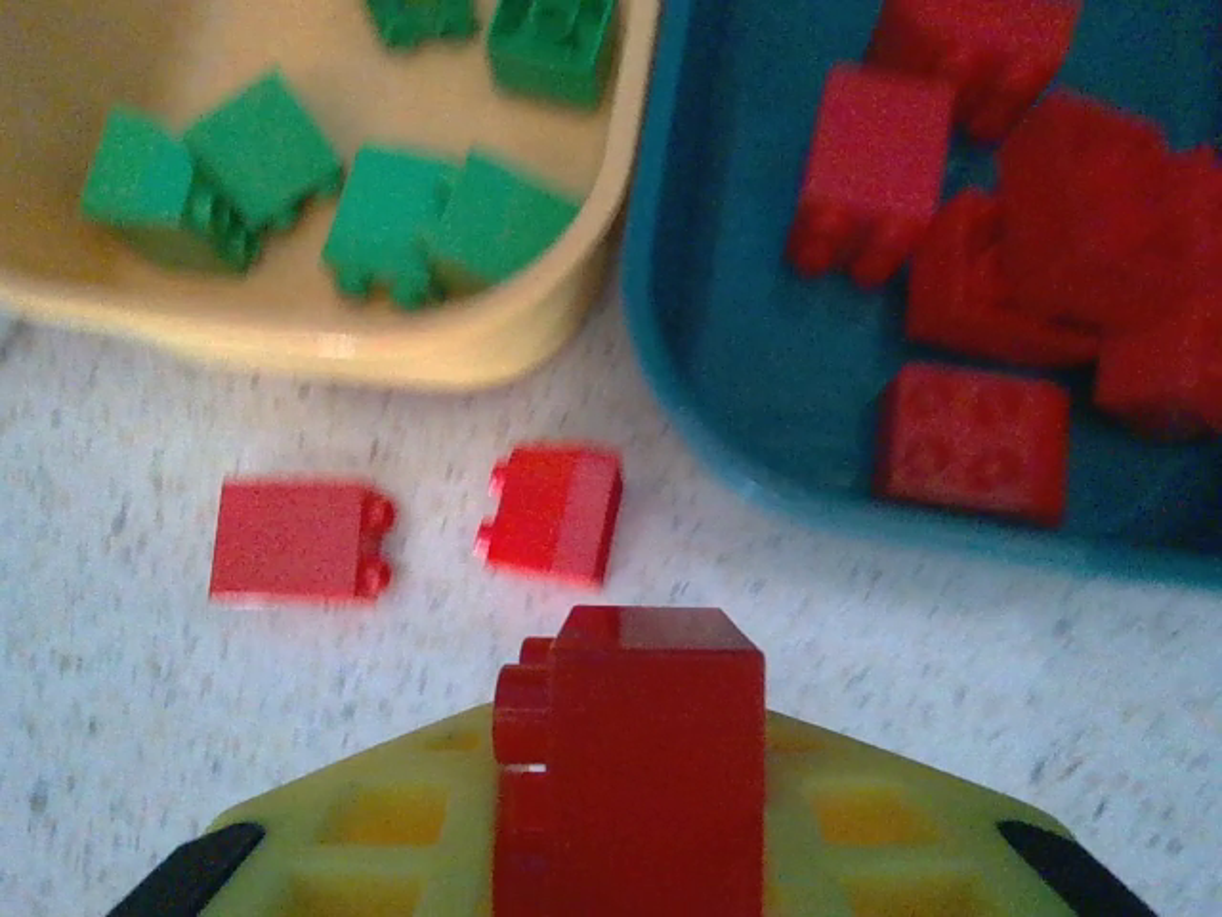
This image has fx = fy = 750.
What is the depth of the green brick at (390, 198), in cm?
20.7
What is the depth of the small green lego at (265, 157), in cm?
20.7
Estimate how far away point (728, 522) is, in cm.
19.9
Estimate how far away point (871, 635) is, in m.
0.192
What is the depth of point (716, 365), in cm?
20.5
